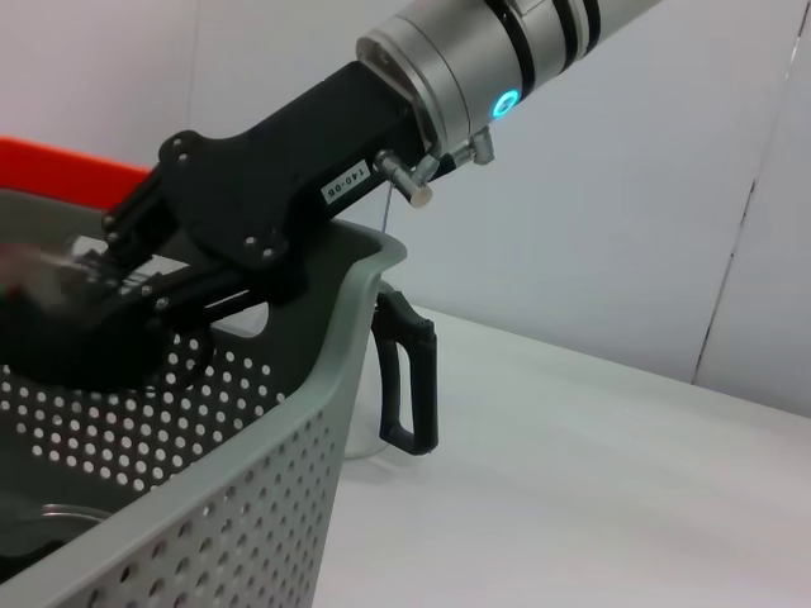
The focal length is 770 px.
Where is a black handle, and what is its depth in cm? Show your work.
Position in the image: (398, 323)
Edge pixels: (404, 295), (406, 451)
Size in pixels = sqrt((406 - 404)^2 + (451 - 295)^2) = 156 px
Real size: about 10.4 cm
Depth = focal length * real size / size in pixels = 770 * 10.4 / 156 = 51.3 cm
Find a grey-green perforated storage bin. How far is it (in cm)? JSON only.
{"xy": [241, 450], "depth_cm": 19.5}
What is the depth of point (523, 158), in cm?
86.0
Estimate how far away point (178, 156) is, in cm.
31.4
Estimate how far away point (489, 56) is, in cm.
30.2
